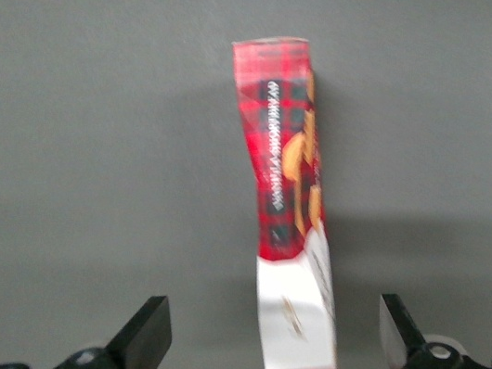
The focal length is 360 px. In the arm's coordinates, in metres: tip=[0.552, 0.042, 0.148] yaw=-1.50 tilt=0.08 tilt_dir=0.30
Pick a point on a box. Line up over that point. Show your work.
Box: at (282, 167)
Spot straight below the gripper: (278, 268)
Offset right in the image ≈ 0.004 m
Offset up in the image ≈ 0.057 m
Image right, in the arm's axes = (cos(yaw), sin(yaw)) = (cos(-1.50), sin(-1.50)) = (0.071, -0.997)
Image up, in the arm's axes = (-sin(yaw), cos(yaw)) = (0.997, 0.071)
Move = offset right * image right + offset up * image up = 0.004 * (0.071, -0.997) + 0.057 * (0.997, 0.071) = (0.057, 0.000) m
Target = tip + move = (0.552, 0.042) + (0.057, 0.000) = (0.609, 0.042) m
Distance to move = sqrt(0.057^2 + 0.000^2) = 0.057 m
Lined up before moving (within 0.02 m)? 0.057 >= 0.02, so no
